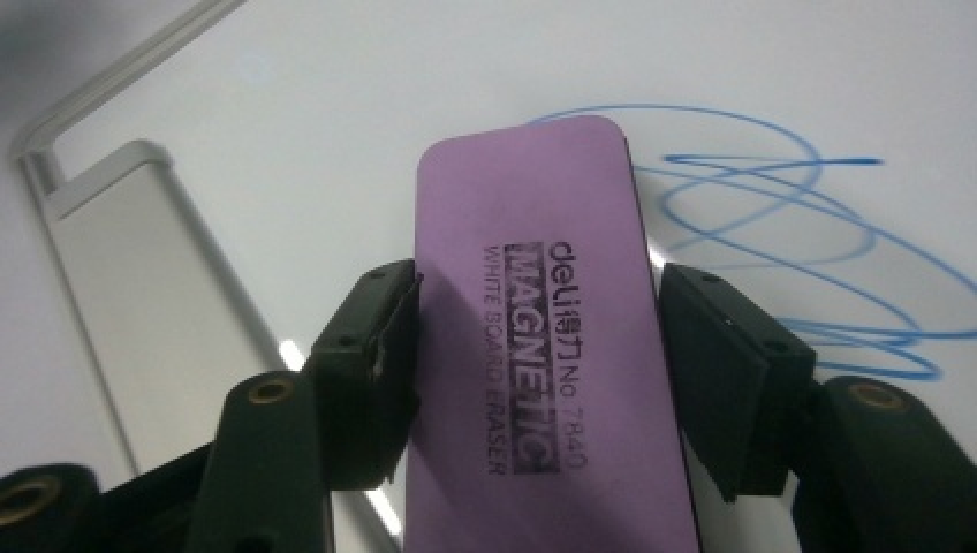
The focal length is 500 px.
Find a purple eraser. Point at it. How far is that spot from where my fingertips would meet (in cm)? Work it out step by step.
Where the fingertips would meet: pixel (527, 305), depth ≈ 11.2 cm
Purple eraser: pixel (547, 466), depth ≈ 7.8 cm
Forward = object depth − fingertip depth = 7.8 − 11.2 = -3.4 cm
Right of the fingertips ≈ 0.0 cm
Down from the fingertips ≈ 2.3 cm
Straight-line distance = √(forward² + right² + down²) = √((-3.4)² + 0.0² + 2.3²) = 4.1 cm
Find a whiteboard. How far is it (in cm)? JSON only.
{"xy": [791, 107], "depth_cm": 14.0}
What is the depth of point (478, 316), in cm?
8.9
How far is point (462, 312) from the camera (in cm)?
9.0
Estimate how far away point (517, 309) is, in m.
0.088
